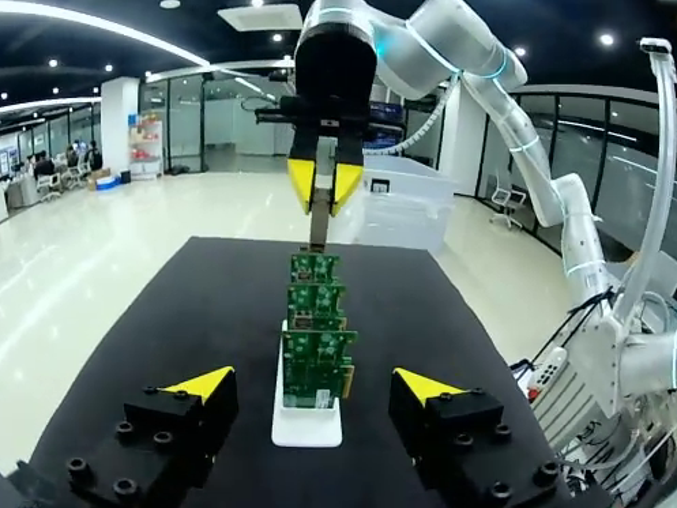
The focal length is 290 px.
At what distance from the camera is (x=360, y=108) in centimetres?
24.1

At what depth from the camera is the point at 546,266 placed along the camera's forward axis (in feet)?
9.610

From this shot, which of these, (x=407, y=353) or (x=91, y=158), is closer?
(x=407, y=353)

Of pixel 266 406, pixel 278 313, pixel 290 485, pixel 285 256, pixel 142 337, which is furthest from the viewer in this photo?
pixel 285 256

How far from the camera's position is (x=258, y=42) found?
382.6cm

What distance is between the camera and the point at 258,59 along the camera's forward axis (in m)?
4.560

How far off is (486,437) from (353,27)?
0.902ft

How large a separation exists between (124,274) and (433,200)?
8.952ft

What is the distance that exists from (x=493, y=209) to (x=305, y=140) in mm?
5680

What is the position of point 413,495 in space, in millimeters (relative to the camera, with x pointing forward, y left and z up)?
(216, -85, -252)

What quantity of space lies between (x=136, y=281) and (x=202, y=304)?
5.990 feet

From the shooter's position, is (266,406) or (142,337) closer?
(266,406)

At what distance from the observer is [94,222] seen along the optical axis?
2.724m

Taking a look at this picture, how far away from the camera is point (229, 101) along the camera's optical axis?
15.457 feet

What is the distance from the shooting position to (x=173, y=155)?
4892 millimetres

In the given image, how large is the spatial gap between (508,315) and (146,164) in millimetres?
6274

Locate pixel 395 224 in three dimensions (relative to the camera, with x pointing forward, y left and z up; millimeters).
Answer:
(2498, -506, 266)

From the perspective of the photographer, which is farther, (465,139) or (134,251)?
(465,139)

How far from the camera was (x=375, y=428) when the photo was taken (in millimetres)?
300

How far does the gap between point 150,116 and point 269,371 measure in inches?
241.93

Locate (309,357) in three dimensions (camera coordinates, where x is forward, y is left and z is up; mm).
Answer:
(248, 25, -94)

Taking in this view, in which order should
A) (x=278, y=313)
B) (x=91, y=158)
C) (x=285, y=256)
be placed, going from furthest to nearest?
(x=91, y=158) → (x=285, y=256) → (x=278, y=313)

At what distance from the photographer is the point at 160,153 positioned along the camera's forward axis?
464.5cm
